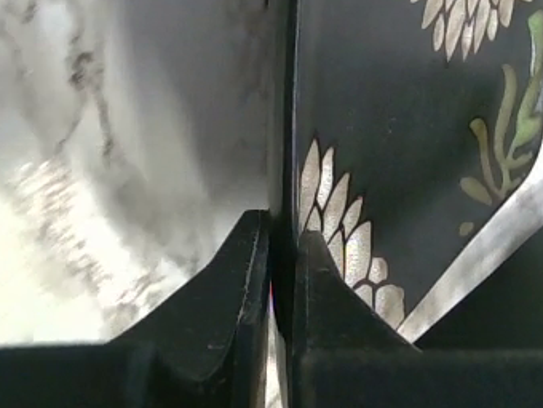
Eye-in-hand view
[request] So how far away from us is pixel (87,40) in this picture? Round it.
[reply] From the lens, pixel (87,40) is about 16 centimeters away.
[request] Distance from camera: which is greater, pixel (64,60) or pixel (392,298)?
[reply] Of pixel (64,60) and pixel (392,298), the one sitting further away is pixel (392,298).
[request] So how far away from us is pixel (491,45) in this picture? Round it.
[reply] Measured from the camera, pixel (491,45) is 22 centimeters away.
[request] Pick the nearer of pixel (508,47) and pixel (251,8).
[reply] Of pixel (508,47) and pixel (251,8), nearest the camera position is pixel (251,8).
